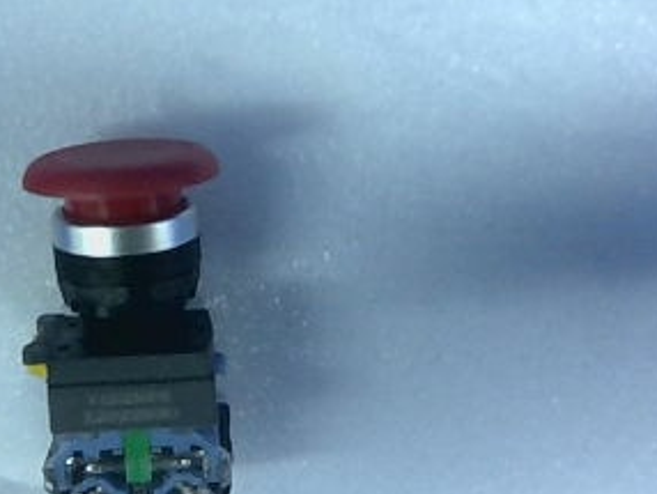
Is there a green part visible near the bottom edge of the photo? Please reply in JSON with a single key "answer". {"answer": "yes"}
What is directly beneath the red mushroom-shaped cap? A shiny silver ring
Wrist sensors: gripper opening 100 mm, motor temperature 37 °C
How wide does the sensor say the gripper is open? 100 mm
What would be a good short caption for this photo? Mushroom-head push button on a pale surface
How much distance separates the camera from the red-capped button at x=127, y=345? Roughly is fine. 208 mm, roughly.
distance camera the point at x=474, y=224
Roughly is fine. 242 mm or so.
